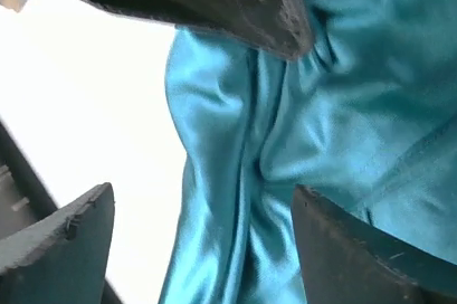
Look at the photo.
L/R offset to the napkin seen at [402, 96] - Right by 7.0 centimeters.
